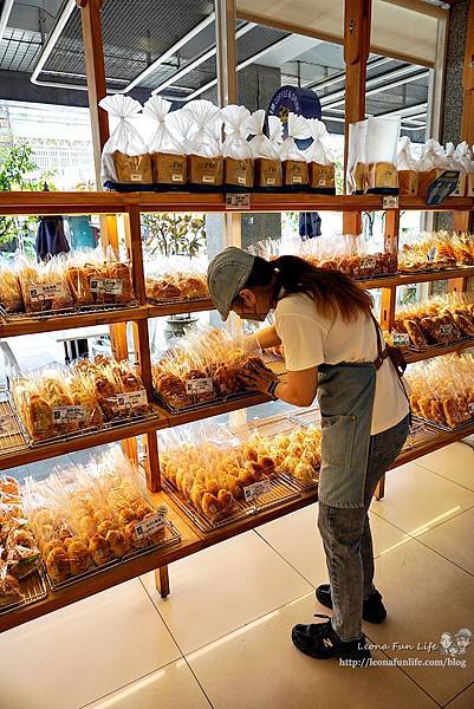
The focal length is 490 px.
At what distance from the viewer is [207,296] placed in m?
1.88

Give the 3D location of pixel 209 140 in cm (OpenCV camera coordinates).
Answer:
(-10, -79, 179)

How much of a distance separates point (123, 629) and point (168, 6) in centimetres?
315

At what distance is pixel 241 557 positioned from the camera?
7.97 feet

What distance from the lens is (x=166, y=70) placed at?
286cm

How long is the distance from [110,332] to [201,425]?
631 millimetres

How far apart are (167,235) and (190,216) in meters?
0.26

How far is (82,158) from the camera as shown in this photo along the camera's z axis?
230 cm

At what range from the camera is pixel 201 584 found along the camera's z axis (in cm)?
226

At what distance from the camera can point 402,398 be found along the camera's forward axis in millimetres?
1759

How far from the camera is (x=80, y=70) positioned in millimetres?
2623

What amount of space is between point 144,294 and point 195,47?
1.84 m

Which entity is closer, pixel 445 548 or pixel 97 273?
pixel 97 273

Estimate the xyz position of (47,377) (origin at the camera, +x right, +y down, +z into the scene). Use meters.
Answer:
(-0.70, 0.09, 1.80)

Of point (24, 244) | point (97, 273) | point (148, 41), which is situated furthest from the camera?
point (148, 41)

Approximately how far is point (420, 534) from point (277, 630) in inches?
39.3

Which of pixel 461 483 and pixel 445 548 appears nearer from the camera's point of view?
pixel 445 548

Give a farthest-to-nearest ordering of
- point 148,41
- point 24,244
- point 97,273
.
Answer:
point 148,41 > point 24,244 > point 97,273

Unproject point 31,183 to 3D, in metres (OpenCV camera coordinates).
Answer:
(-0.96, -0.80, 2.27)

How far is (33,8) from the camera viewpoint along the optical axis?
2471 millimetres

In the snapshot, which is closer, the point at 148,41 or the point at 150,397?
the point at 150,397

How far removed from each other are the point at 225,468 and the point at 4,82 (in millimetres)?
2205

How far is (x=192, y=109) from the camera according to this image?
1713 mm
